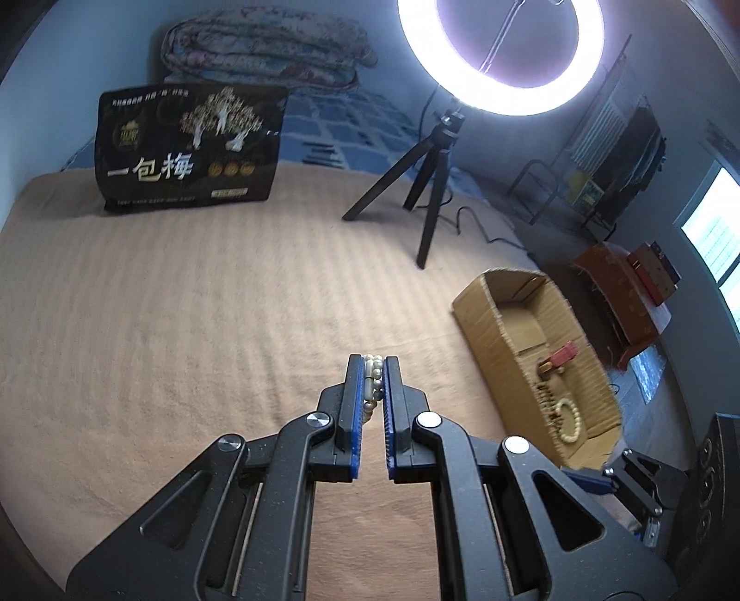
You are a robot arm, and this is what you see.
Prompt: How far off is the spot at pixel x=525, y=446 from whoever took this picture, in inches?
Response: The spot at pixel x=525, y=446 sits about 2.4 inches away.

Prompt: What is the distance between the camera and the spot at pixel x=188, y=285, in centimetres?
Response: Roughly 23.2 centimetres from the viewpoint.

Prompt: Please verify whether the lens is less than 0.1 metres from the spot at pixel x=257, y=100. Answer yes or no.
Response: no

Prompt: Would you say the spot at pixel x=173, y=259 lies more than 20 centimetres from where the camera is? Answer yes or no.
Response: yes

